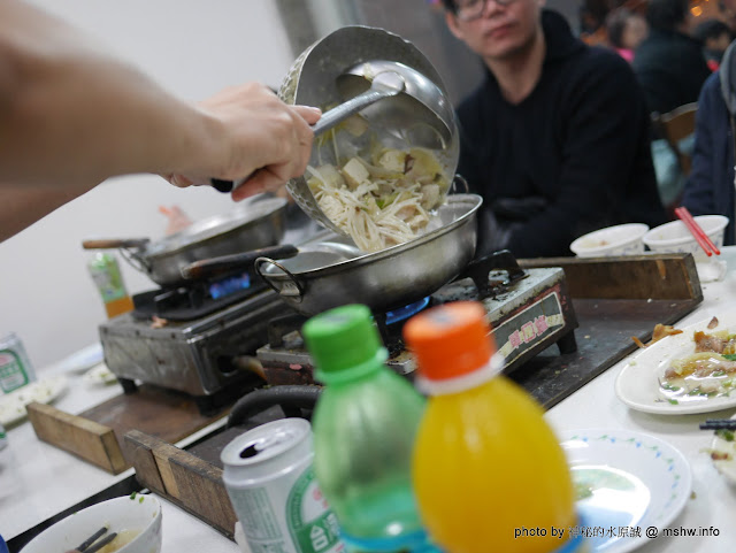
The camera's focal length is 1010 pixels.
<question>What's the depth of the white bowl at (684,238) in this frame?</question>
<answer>4.7 ft</answer>
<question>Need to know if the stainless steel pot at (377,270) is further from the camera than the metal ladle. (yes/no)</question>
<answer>no</answer>
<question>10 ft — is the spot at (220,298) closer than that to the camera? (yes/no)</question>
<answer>yes</answer>
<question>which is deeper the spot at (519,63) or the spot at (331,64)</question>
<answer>the spot at (519,63)</answer>
